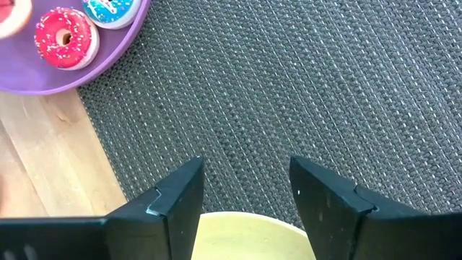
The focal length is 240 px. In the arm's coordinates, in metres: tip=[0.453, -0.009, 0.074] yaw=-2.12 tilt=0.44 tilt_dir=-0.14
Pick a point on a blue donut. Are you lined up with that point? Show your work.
Blue donut: pixel (111, 14)
Spot straight below the gripper: (262, 158)
Gap right in the picture ≈ -0.111 m
Gap up in the picture ≈ 0.109 m
Picture right, in the arm's axes = (cos(yaw), sin(yaw)) = (cos(-2.12), sin(-2.12)) = (-0.522, -0.853)
Picture up, in the arm's axes = (-sin(yaw), cos(yaw)) = (0.853, -0.522)
Move = gap right × picture right + gap up × picture up = -0.111 × (-0.522, -0.853) + 0.109 × (0.853, -0.522) = (0.151, 0.038) m
New position = tip + move = (0.453, -0.009) + (0.151, 0.038) = (0.604, 0.029) m
Distance to move = √(0.151² + 0.038²) = 0.156 m
Lined up (within 0.02 m)? 0.156 ≥ 0.02, so no
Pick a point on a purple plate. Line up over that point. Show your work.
Purple plate: pixel (29, 78)
Spot straight below the gripper: (262, 158)
Gap right in the picture ≈ -0.188 m
Gap up in the picture ≈ 0.064 m
Picture right, in the arm's axes = (cos(yaw), sin(yaw)) = (cos(-2.12), sin(-2.12)) = (-0.522, -0.853)
Picture up, in the arm's axes = (-sin(yaw), cos(yaw)) = (0.853, -0.522)
Move = gap right × picture right + gap up × picture up = -0.188 × (-0.522, -0.853) + 0.064 × (0.853, -0.522) = (0.153, 0.127) m
New position = tip + move = (0.453, -0.009) + (0.153, 0.127) = (0.606, 0.118) m
Distance to move = √(0.153² + 0.127²) = 0.199 m
Lined up already (within 0.02 m)? 0.199 ≥ 0.02, so no
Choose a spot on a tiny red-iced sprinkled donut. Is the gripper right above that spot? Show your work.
Tiny red-iced sprinkled donut: pixel (66, 31)
Spot straight below the gripper: (262, 158)
Gap right in the picture ≈ -0.149 m
Gap up in the picture ≈ 0.099 m
Picture right, in the arm's axes = (cos(yaw), sin(yaw)) = (cos(-2.12), sin(-2.12)) = (-0.522, -0.853)
Picture up, in the arm's axes = (-sin(yaw), cos(yaw)) = (0.853, -0.522)
Move = gap right × picture right + gap up × picture up = -0.149 × (-0.522, -0.853) + 0.099 × (0.853, -0.522) = (0.162, 0.075) m
New position = tip + move = (0.453, -0.009) + (0.162, 0.075) = (0.615, 0.066) m
Distance to move = √(0.162² + 0.075²) = 0.179 m
Lined up (within 0.02 m)? 0.179 ≥ 0.02, so no
